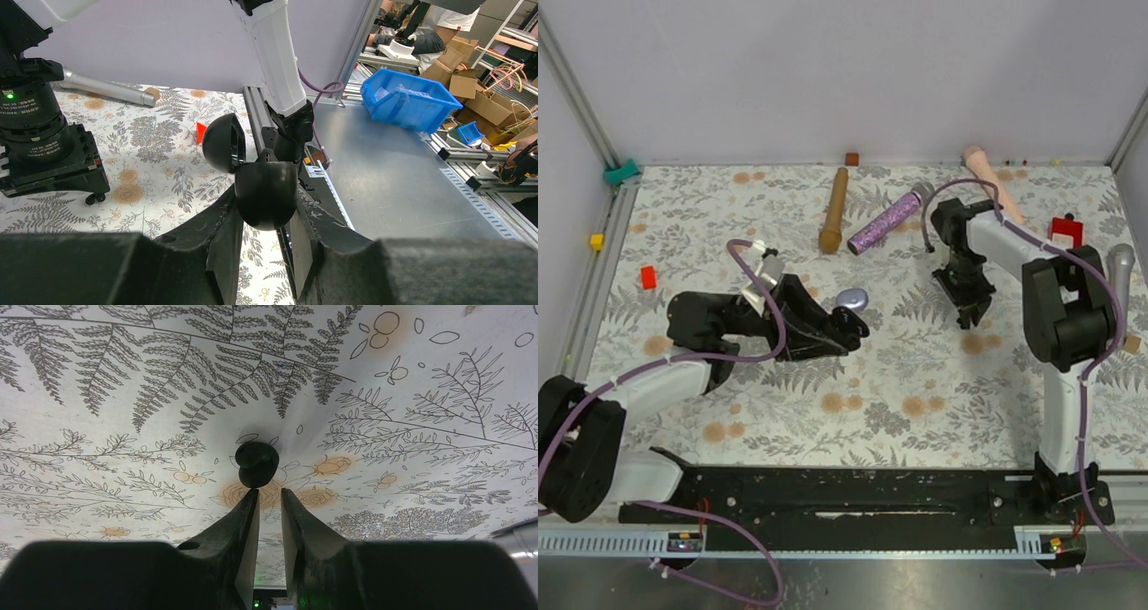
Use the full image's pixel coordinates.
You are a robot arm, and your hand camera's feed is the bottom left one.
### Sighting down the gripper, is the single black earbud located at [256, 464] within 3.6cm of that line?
yep

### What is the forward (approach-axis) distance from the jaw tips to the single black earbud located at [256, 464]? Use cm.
0.7cm

